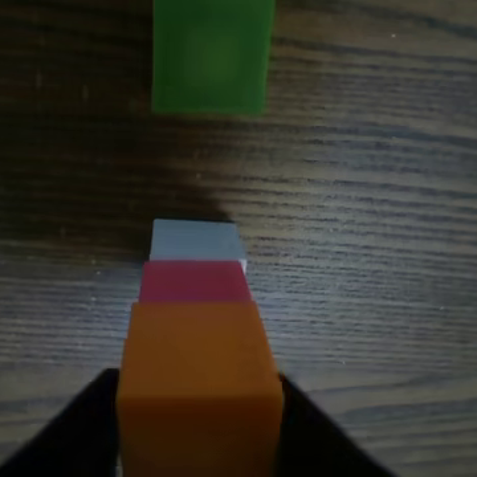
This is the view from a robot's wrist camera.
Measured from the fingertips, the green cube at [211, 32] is 8.0 cm away.
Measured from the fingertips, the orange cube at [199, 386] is 3.0 cm away.
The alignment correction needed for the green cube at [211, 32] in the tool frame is 0.4 cm right and 7.4 cm up.
